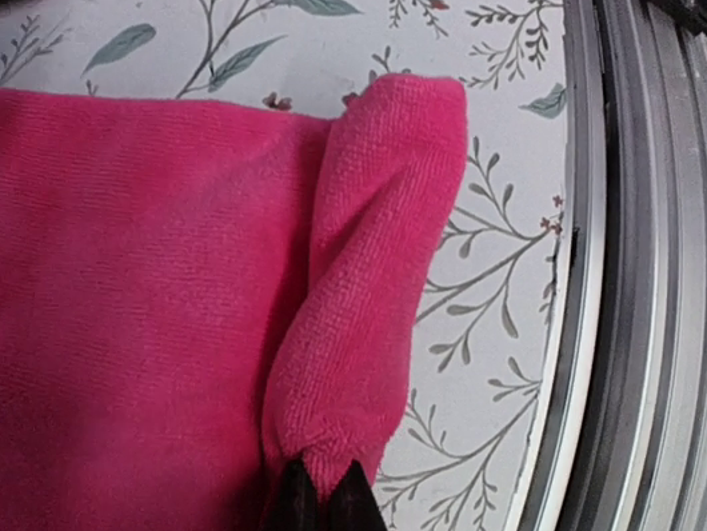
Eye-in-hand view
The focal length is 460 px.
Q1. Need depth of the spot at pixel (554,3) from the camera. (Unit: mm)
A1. approximately 168 millimetres

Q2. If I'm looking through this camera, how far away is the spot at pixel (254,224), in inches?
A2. approximately 4.0 inches

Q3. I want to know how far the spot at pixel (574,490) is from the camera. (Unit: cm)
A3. approximately 14.8 centimetres

